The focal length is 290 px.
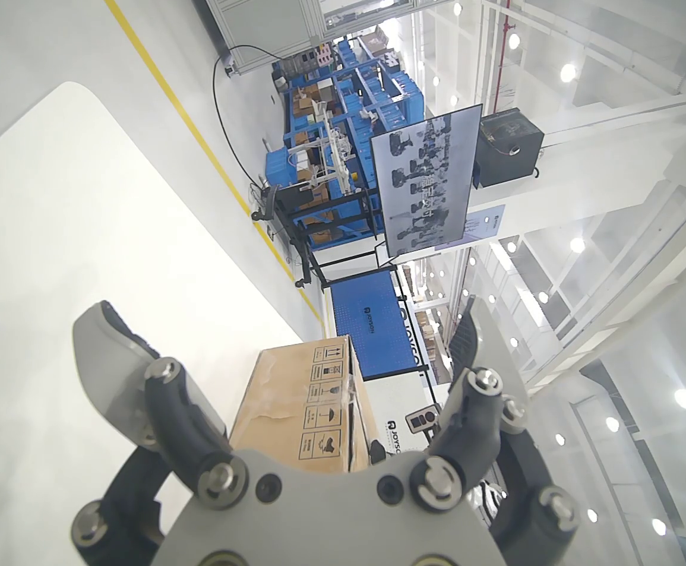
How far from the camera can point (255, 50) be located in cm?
242.4

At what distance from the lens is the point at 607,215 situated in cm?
408.3

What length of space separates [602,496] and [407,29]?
29.834 ft

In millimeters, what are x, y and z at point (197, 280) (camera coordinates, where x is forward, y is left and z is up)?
(365, 192, 4)

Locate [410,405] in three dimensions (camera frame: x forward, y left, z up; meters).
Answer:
(3.142, -0.753, -1.359)

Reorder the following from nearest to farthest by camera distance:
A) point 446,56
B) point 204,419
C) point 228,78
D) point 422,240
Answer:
1. point 204,419
2. point 228,78
3. point 422,240
4. point 446,56

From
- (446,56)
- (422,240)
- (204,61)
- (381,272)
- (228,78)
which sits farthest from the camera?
(446,56)

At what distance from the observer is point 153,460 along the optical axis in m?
0.074

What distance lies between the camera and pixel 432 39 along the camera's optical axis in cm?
522.2

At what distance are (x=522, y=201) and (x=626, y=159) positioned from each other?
1275 mm

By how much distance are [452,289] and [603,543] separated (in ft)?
17.090

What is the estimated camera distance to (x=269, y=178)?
288.7 cm

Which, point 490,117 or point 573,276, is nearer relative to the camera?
point 490,117

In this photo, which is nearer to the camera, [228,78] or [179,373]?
[179,373]

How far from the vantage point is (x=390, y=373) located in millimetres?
3398

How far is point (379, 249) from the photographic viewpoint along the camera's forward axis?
3706 mm

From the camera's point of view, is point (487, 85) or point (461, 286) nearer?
point (487, 85)

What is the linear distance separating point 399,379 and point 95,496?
3.414 metres

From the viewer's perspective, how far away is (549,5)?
12.123ft

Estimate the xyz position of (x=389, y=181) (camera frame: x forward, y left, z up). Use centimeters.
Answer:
(240.4, -38.7, 85.0)

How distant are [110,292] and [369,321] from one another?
12.184 feet

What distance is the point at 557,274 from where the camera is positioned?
4790mm

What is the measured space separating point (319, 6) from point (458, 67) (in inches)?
144.81
